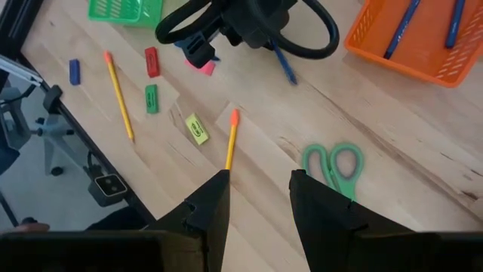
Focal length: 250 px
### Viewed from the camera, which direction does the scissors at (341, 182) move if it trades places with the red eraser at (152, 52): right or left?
Left.

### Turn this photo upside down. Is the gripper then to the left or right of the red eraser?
Left.

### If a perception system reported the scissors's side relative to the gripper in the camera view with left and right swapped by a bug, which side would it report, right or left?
Left.

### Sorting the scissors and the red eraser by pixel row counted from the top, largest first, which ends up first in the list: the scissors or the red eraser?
The scissors.

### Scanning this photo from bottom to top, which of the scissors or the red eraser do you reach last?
The red eraser.

